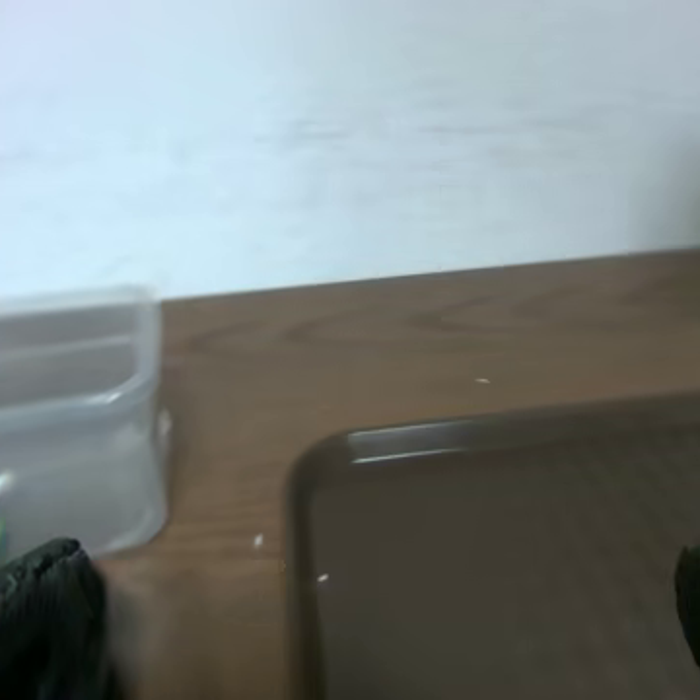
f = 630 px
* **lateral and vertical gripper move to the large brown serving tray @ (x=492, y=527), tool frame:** right: 59mm, down: 161mm
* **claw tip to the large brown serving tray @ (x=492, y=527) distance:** 257mm
